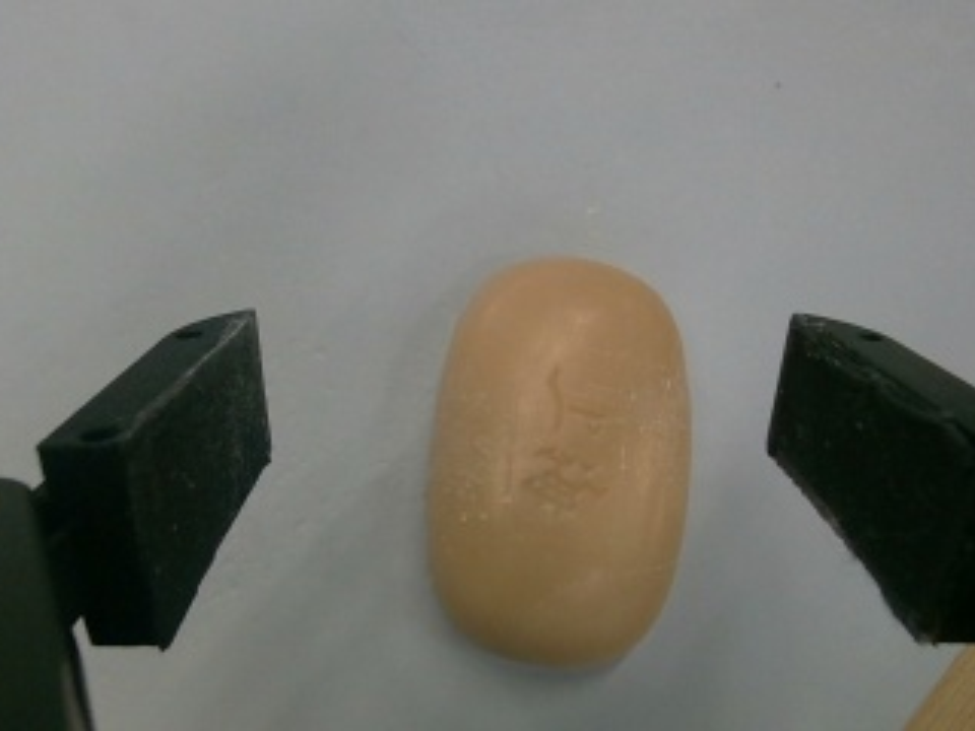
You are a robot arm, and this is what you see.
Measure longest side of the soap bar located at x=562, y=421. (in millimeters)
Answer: 89 millimeters
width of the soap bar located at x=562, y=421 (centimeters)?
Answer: 5.5 centimeters
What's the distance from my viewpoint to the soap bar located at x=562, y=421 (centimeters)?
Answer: 14.0 centimeters
